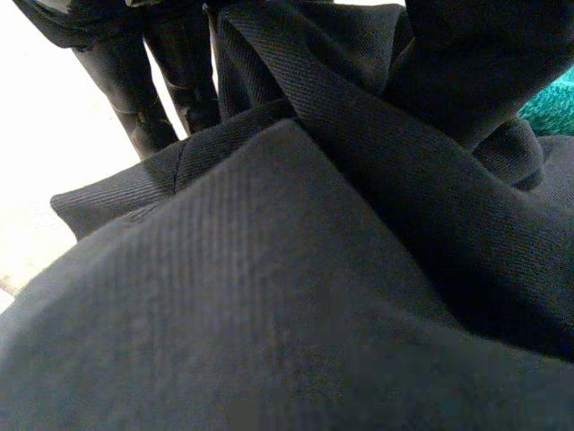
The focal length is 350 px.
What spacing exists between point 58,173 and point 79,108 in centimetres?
11.2

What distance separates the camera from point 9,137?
55.0 centimetres

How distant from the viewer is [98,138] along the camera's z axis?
1.908 feet

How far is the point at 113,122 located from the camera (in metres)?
0.58

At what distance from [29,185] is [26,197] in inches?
0.83

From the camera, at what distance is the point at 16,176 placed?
0.56 meters

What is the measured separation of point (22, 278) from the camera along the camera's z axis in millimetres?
579

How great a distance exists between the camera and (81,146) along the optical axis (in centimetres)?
57.7

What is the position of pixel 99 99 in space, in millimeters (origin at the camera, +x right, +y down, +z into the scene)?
(-311, -196, 575)

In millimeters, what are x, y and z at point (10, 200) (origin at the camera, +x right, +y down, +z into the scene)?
(-447, -29, 561)

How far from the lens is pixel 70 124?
22.40 inches

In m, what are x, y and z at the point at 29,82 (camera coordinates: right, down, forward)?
(-0.406, -0.214, 0.547)

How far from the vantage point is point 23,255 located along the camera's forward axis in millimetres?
576

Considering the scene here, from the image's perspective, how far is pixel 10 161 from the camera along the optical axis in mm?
554
